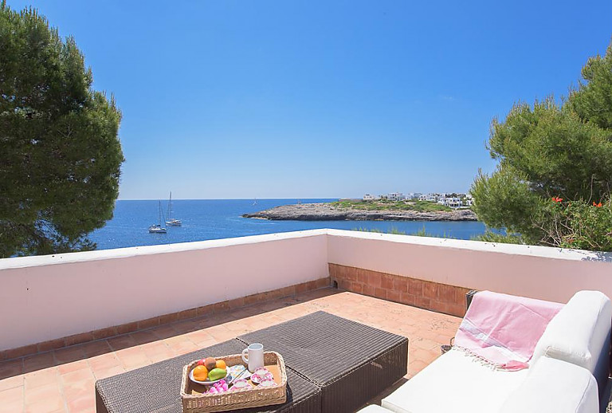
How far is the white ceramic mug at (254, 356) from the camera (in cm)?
189.4
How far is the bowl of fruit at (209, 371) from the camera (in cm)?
178.9
